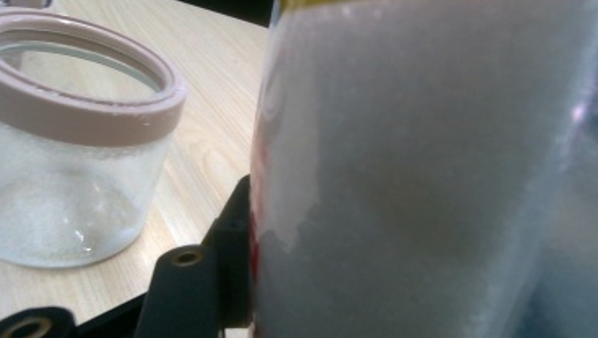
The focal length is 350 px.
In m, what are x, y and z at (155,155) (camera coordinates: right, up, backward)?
(-0.064, 0.006, -0.161)

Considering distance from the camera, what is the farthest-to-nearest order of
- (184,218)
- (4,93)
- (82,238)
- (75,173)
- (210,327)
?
(184,218)
(82,238)
(75,173)
(4,93)
(210,327)

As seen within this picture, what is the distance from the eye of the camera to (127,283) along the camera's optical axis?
0.177m

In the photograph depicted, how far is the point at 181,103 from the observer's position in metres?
0.155

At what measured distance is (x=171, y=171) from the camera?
25.4cm

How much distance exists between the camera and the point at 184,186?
0.248 m

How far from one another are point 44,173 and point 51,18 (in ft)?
0.231

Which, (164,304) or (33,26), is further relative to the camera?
(33,26)

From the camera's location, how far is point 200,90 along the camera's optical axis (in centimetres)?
36.7

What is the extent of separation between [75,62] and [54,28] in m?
0.016

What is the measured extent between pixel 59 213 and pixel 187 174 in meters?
0.113

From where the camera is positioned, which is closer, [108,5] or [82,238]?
[82,238]

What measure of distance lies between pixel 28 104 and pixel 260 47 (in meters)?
0.478

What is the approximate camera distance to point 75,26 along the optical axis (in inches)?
6.41

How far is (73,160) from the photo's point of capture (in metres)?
0.135

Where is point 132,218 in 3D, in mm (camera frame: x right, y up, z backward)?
(-83, -25, -180)

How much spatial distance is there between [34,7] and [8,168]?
0.076 meters

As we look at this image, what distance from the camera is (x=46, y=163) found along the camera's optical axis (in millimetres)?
133

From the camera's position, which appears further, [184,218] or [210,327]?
[184,218]

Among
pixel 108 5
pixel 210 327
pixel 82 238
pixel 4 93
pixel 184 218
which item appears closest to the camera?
pixel 210 327

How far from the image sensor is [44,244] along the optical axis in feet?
0.512

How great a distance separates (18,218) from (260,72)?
0.372 metres

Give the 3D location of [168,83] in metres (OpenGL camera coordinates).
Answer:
(-0.057, 0.038, -0.158)
